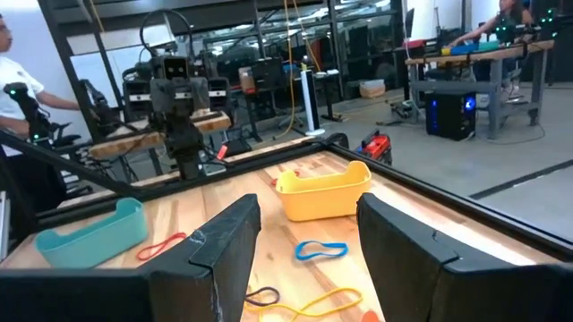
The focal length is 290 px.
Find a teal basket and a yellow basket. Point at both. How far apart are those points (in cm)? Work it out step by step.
Teal basket: pixel (81, 249), depth ≈ 44.0 cm
Yellow basket: pixel (320, 197), depth ≈ 45.5 cm
Difference across the image ≈ 37.6 cm
Depth difference = 45.5 - 44.0 = 1.5 cm
Total distance = √(difference across the image² + depth difference²) = √(37.6² + 1.5²) = 37.6 cm
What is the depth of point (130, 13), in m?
3.813
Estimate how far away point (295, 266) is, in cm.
37.9
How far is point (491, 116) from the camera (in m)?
2.997
